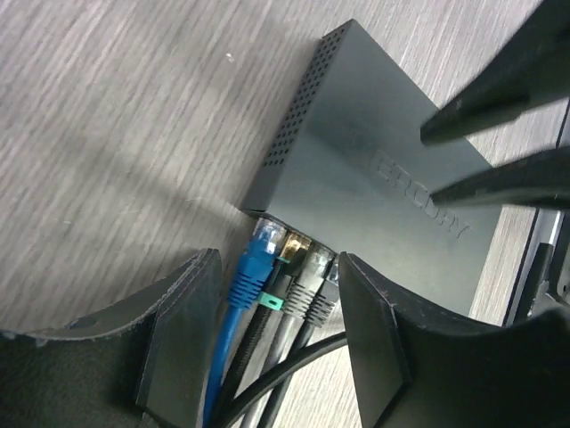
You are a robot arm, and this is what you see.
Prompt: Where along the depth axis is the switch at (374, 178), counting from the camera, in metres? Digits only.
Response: 0.169

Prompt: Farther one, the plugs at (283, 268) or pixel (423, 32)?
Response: pixel (423, 32)

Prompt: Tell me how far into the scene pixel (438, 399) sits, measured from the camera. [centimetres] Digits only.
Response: 6.1

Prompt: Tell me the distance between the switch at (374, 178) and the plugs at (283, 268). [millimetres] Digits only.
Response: 62

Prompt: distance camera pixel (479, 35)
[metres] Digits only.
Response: 0.253

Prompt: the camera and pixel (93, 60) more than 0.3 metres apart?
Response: Nope.

